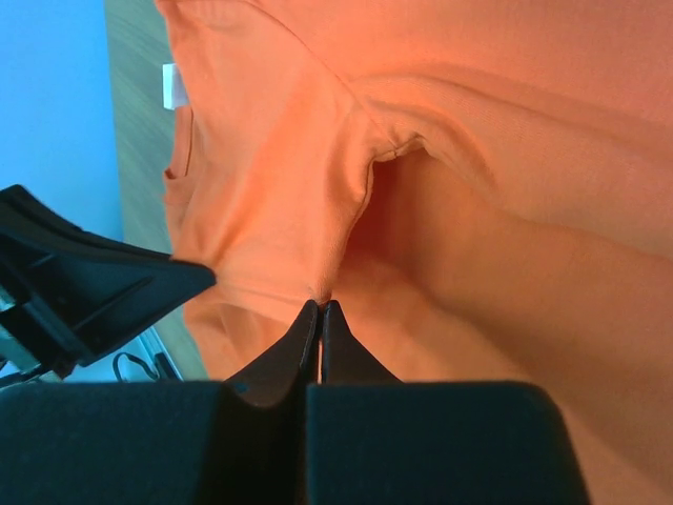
<question>If the hand keeps moving straight where it points, how far until the fingertips are level with the cloth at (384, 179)?</question>
<answer>45 millimeters</answer>
<question>Operator check: the cloth left or right of TCP?</question>
<answer>Right</answer>
